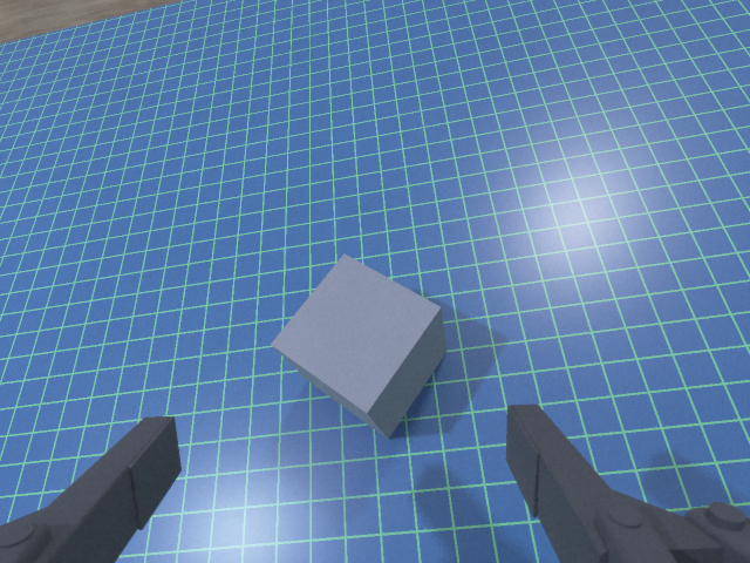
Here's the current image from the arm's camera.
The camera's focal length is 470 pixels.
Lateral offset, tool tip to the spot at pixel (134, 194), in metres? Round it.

0.15 m left

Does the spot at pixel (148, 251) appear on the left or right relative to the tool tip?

left

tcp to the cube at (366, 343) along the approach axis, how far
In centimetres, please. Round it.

6 cm

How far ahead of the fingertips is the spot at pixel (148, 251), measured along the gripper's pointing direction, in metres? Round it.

0.17 m

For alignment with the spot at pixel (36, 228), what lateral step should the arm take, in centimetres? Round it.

21 cm left

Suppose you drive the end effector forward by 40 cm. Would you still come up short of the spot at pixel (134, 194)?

no

